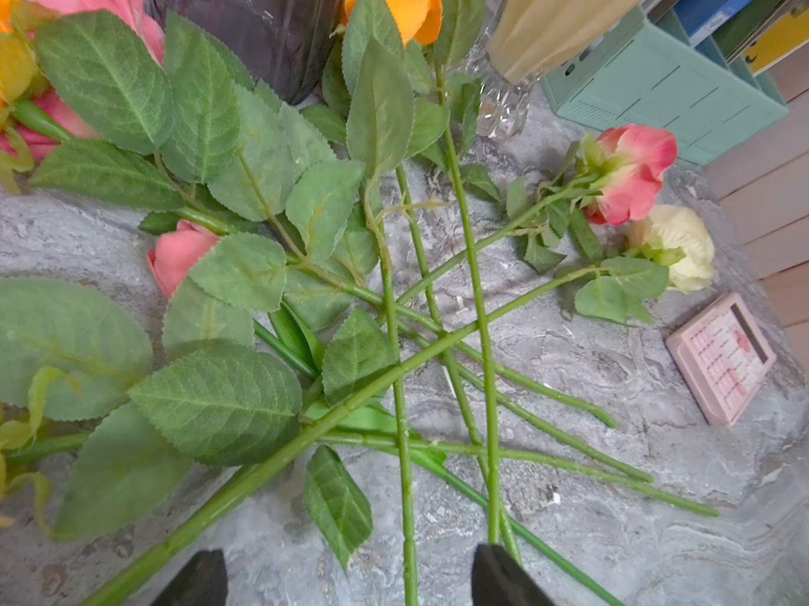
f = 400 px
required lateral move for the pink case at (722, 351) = Right
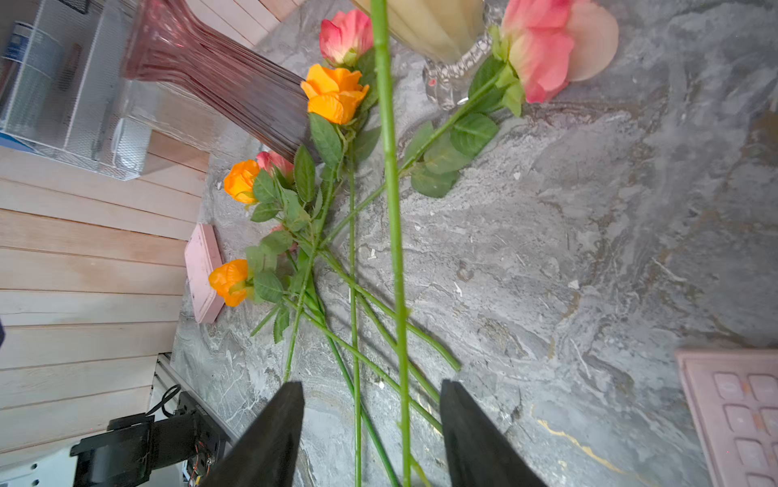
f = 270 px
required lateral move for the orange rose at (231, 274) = Left
